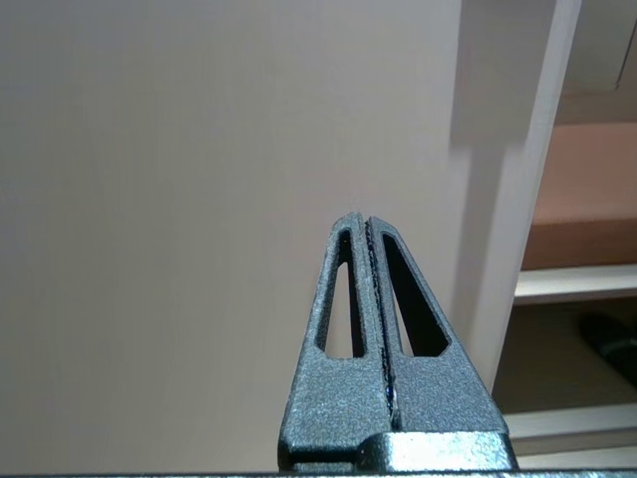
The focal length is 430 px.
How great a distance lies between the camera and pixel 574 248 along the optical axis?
2.086 ft

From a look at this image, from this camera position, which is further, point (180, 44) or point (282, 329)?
point (282, 329)

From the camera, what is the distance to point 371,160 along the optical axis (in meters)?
0.398

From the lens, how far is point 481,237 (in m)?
0.450

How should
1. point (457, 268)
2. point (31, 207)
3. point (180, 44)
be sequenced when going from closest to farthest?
point (180, 44) → point (31, 207) → point (457, 268)

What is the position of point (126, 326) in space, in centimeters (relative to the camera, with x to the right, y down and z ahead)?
(-20.4, 9.3, 46.1)

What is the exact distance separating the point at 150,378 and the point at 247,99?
0.338 metres

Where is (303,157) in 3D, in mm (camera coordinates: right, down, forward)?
(-13, -74, 391)

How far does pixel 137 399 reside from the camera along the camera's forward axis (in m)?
0.513

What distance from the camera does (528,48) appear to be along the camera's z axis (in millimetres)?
363

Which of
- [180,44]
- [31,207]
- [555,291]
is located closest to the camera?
[180,44]

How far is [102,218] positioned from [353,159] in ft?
0.782

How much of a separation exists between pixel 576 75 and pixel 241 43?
900 mm

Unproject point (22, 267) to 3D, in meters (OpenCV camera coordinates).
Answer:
(-0.284, 0.027, 0.417)

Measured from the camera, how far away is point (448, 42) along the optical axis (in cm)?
35.6

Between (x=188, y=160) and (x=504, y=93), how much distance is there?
0.936 feet

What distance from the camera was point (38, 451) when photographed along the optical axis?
543 millimetres

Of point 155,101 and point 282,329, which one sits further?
point 282,329

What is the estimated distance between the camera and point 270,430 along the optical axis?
1.839ft

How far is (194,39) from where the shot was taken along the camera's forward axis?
33.7 cm

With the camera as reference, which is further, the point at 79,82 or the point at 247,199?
the point at 247,199

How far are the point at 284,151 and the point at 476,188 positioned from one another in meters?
0.191

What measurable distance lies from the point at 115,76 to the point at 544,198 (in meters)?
0.581
